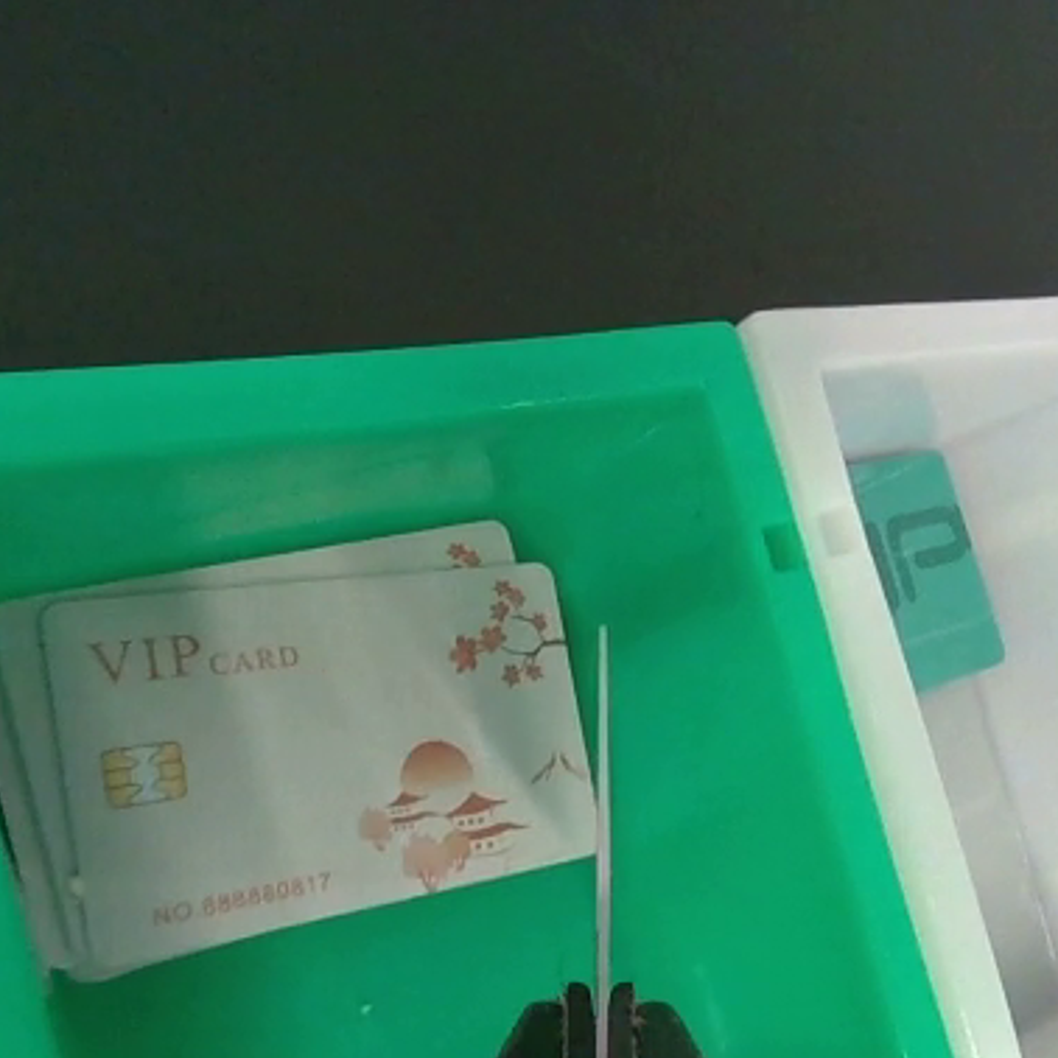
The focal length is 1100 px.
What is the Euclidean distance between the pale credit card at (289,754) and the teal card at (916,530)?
Just about 15.4 cm.
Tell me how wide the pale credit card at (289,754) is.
It measures about 5.2 cm.
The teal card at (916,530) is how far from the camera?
I'd say 25.5 cm.
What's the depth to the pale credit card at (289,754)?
The pale credit card at (289,754) sits about 17.3 cm away.
